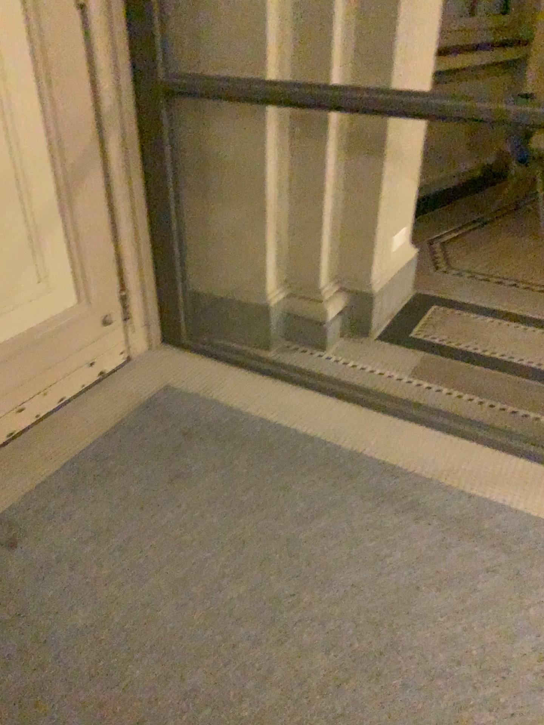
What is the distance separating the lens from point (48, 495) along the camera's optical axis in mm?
2010

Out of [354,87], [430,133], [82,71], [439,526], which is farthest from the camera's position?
[430,133]

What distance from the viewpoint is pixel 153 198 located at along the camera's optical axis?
8.34 feet

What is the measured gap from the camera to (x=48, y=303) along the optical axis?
224 centimetres

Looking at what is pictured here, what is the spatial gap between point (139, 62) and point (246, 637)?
6.57ft

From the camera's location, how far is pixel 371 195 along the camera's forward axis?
267 cm

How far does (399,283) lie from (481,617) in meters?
1.95

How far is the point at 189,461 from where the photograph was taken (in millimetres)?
2150

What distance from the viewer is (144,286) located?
2713 millimetres

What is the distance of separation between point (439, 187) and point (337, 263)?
96.4 inches

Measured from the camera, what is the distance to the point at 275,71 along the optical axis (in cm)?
230

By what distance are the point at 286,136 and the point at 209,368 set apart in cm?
104

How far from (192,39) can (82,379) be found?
1415 millimetres

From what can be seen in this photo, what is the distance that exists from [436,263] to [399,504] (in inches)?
85.0

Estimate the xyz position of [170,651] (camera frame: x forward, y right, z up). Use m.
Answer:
(1.53, -0.26, -0.76)

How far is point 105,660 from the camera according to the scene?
4.95 feet

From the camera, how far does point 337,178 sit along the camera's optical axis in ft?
8.35

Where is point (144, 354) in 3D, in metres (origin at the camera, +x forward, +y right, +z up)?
(2.79, -0.59, 0.00)

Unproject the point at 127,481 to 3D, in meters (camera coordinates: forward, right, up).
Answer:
(2.06, -0.49, -0.44)

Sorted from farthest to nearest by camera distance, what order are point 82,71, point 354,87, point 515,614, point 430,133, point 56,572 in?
1. point 430,133
2. point 354,87
3. point 82,71
4. point 56,572
5. point 515,614

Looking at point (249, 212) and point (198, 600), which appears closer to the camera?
point (198, 600)

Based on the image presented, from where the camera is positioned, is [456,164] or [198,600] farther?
[456,164]

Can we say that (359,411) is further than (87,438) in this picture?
Yes
